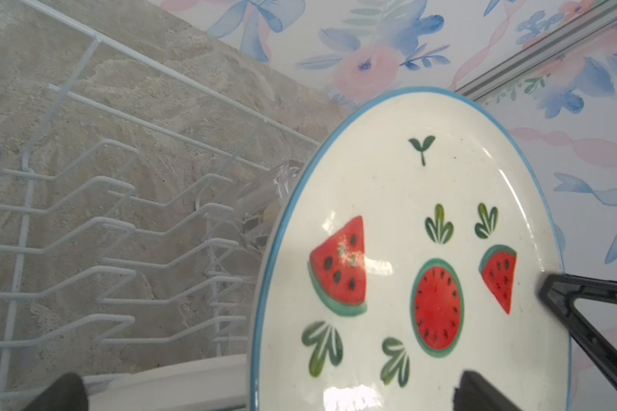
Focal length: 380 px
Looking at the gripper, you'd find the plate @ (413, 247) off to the right in this shot.
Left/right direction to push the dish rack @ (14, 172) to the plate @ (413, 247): right.
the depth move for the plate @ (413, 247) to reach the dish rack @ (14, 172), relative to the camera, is farther
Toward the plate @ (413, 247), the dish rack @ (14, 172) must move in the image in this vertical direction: down.
